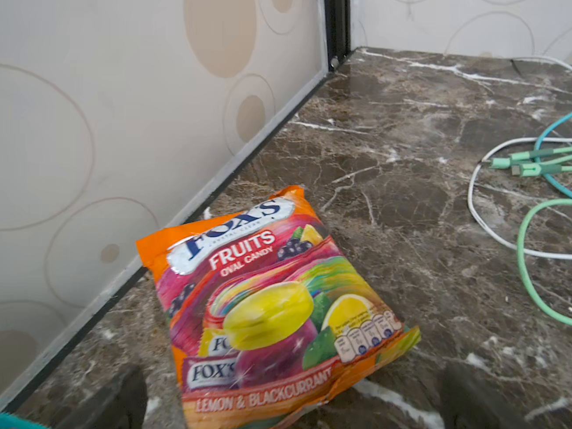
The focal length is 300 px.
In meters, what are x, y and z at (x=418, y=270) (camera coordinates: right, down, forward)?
(0.092, 0.036, 0.202)

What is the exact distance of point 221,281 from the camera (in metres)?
0.18

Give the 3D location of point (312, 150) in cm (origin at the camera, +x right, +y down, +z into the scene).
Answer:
(2.8, -6.1, 30.5)

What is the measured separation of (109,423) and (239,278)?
0.11 meters

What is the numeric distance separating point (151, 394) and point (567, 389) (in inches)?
9.00

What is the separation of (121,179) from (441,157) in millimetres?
293

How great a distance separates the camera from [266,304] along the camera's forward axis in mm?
171

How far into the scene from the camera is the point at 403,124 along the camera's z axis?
0.31 metres

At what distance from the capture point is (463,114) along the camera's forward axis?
30.0cm

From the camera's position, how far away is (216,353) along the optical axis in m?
0.16

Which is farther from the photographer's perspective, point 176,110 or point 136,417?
point 176,110

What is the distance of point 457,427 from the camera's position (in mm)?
83

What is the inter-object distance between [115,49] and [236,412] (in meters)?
0.26

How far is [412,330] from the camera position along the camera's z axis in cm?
15.4

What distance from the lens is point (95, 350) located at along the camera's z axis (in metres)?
0.21

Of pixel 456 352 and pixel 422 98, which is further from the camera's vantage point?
pixel 422 98

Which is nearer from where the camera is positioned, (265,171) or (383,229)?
(383,229)
